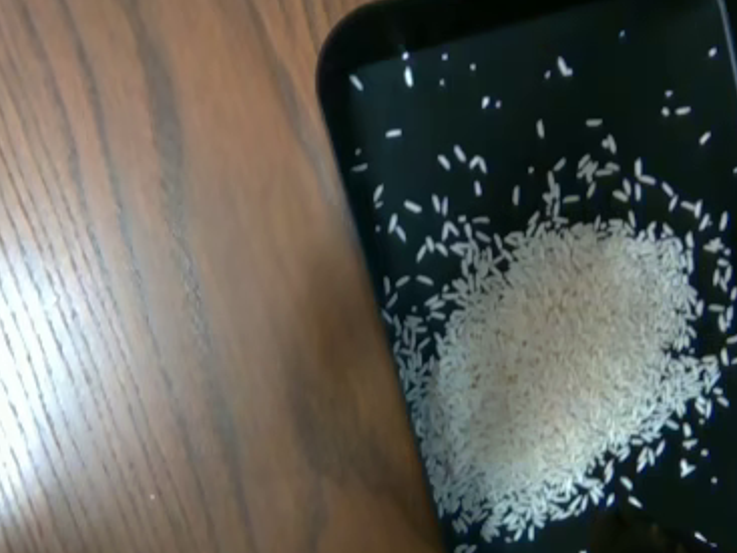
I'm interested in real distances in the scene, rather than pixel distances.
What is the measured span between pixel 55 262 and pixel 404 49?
153mm

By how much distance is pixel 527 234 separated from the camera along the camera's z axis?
267 millimetres

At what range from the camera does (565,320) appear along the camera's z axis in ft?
0.894

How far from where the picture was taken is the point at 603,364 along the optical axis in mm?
277

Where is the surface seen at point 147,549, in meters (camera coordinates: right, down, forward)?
(-0.087, 0.108, 0.242)

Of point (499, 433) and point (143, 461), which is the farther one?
point (499, 433)

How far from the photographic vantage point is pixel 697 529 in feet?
0.959

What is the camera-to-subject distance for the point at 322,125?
0.249m

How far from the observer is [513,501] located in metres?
0.272

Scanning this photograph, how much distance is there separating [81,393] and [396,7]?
177 mm

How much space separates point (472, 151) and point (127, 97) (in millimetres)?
132

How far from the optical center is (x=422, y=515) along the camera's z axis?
0.267 meters

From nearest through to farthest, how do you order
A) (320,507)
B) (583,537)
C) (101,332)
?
1. (101,332)
2. (320,507)
3. (583,537)

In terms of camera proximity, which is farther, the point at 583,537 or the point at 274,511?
the point at 583,537

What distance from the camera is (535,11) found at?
0.854 feet

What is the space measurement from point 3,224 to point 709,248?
0.278m

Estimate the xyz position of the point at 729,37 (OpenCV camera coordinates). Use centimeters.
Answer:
(14.1, -9.4, 28.2)

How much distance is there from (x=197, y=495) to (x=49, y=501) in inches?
2.25

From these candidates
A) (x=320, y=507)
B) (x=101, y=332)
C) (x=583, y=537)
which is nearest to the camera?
(x=101, y=332)

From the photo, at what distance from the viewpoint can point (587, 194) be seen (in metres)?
0.272

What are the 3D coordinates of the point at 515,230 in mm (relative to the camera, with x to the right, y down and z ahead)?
(56, -18, 266)

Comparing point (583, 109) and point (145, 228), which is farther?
point (583, 109)

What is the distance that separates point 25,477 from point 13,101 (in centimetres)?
14.1
